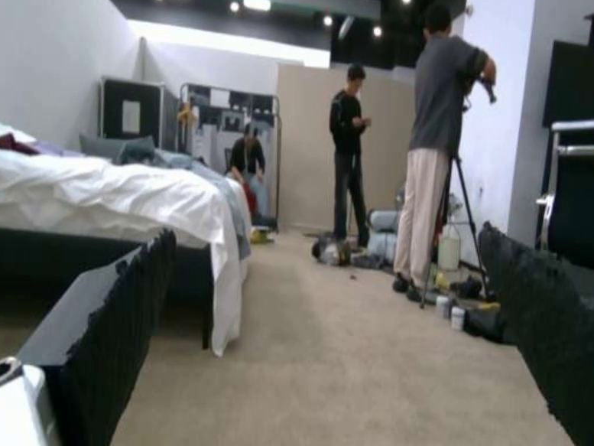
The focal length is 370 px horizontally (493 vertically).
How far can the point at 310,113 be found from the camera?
5684mm

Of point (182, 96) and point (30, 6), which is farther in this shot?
point (182, 96)

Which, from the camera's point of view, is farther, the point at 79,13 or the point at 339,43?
the point at 339,43

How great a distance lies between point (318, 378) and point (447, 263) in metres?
2.946

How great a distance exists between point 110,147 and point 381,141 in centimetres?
368.2

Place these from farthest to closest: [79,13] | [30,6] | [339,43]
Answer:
[339,43], [79,13], [30,6]

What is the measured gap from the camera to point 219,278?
1.550 m

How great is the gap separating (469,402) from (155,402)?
3.882 ft

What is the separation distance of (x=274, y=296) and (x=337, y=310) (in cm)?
42.4

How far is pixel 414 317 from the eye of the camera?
2381 mm

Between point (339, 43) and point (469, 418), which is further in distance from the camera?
point (339, 43)

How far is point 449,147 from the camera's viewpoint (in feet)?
8.638

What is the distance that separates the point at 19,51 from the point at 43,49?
0.416 meters

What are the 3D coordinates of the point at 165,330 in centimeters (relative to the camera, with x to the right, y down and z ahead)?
(-61.4, 37.8, 173.3)

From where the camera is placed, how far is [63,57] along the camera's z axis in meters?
4.210

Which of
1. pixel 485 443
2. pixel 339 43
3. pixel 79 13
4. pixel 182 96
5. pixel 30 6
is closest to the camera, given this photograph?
pixel 485 443

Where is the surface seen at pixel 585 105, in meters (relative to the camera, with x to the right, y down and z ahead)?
(2.711, -0.822, 3.486)

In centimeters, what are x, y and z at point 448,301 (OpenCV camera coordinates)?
(98.8, 38.0, 240.0)

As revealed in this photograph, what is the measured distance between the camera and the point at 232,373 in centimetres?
145.7

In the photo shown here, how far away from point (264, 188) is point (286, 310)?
129.27 inches

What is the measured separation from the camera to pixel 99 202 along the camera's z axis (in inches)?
60.43

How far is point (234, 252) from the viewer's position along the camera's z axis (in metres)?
1.624

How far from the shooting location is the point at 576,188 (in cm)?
184.5
